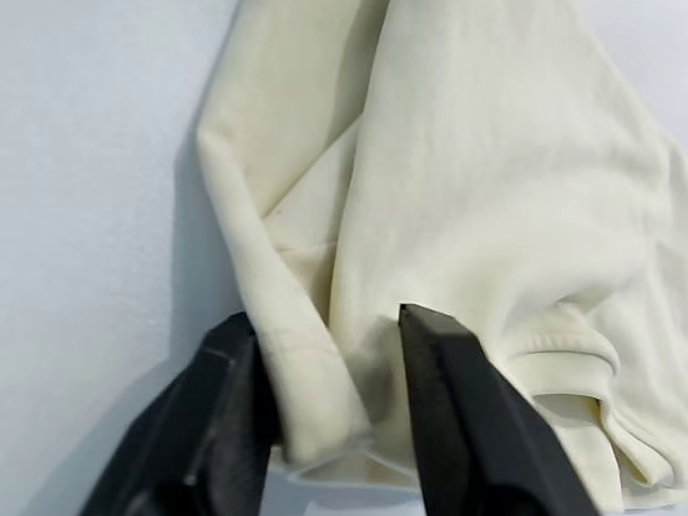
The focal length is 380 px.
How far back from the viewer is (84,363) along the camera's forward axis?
0.075m

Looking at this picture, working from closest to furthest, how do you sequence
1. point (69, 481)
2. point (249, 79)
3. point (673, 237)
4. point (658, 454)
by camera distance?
point (69, 481)
point (249, 79)
point (658, 454)
point (673, 237)

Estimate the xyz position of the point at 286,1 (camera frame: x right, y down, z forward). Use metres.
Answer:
(-0.015, -0.067, 0.106)

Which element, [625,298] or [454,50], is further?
[625,298]

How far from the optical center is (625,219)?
0.627 feet

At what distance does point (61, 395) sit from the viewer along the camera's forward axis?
0.072 metres

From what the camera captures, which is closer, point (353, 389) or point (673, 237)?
point (353, 389)

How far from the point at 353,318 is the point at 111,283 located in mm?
53

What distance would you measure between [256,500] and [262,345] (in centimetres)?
2.7

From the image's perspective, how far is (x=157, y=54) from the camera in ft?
0.298

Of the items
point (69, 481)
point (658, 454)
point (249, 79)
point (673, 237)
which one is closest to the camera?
point (69, 481)

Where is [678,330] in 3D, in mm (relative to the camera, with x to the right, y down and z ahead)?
(187, 41, 208)

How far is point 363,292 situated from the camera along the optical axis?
0.308 feet

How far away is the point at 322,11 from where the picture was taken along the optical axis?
0.111 m

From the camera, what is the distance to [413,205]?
0.349ft

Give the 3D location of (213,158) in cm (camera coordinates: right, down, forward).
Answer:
(-2.9, -2.2, 8.7)

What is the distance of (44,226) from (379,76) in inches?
3.46

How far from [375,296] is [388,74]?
0.203 feet

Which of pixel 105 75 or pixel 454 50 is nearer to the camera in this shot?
pixel 105 75

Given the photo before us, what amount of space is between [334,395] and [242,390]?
0.80 inches

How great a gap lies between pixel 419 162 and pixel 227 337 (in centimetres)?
7.3

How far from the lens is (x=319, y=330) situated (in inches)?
3.05

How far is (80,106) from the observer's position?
8.1 cm
